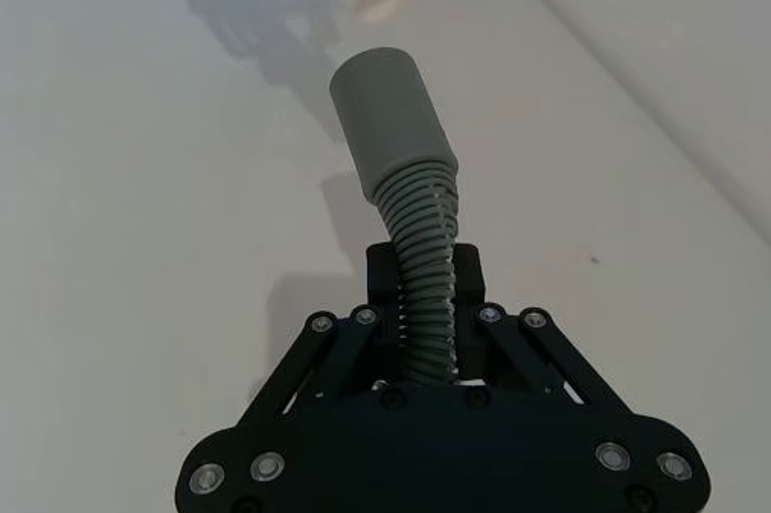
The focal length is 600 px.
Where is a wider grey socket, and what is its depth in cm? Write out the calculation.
Pixel: (389, 124)
Endpoints: (347, 135), (433, 105)
Apparent size = sqrt((433 - 347)^2 + (135 - 105)^2) = 91 px
Actual size: about 2.7 cm
Depth = focal length * actual size / apparent size = 600 * 2.7 / 91 = 17.8 cm
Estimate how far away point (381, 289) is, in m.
0.156
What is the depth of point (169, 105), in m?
0.364
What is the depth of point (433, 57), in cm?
46.0
